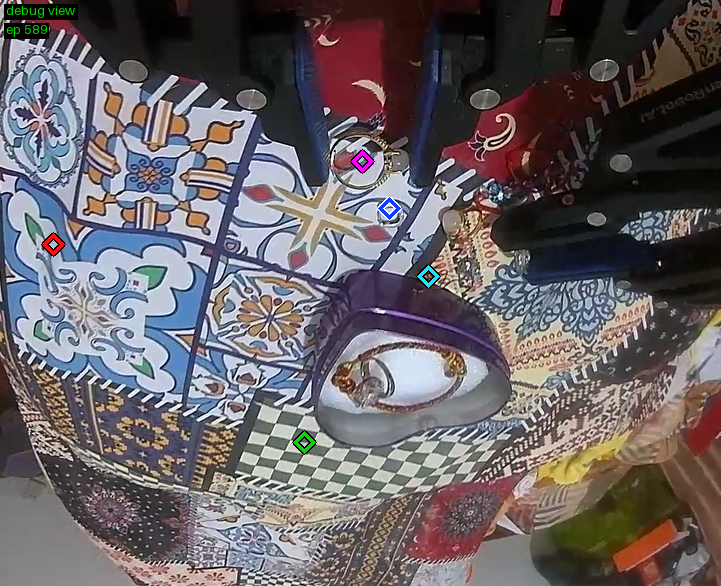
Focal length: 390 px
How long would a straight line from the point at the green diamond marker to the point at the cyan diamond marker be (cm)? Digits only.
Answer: 15.5
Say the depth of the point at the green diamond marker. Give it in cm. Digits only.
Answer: 25.9
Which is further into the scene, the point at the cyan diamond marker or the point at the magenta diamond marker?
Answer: point at the cyan diamond marker
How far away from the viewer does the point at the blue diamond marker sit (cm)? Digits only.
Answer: 14.9
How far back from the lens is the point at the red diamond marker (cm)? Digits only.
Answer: 14.6
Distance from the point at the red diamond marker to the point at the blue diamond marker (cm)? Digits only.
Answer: 16.0
